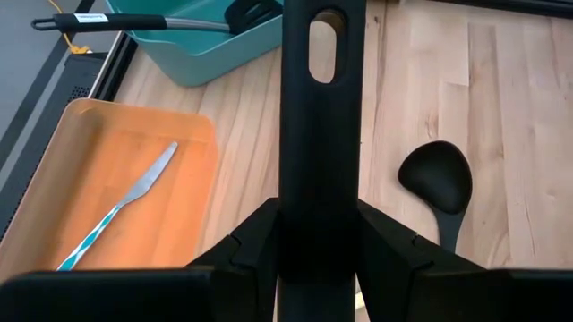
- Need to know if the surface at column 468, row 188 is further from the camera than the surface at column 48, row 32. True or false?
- false
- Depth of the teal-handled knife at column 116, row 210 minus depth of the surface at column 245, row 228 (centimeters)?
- The distance from the camera to the teal-handled knife at column 116, row 210 minus the distance to the surface at column 245, row 228 comes out to 29 centimetres.
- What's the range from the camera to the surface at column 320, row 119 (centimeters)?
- Looking through the camera, the surface at column 320, row 119 is about 8 centimetres away.
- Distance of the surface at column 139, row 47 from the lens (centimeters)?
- Looking through the camera, the surface at column 139, row 47 is about 46 centimetres away.
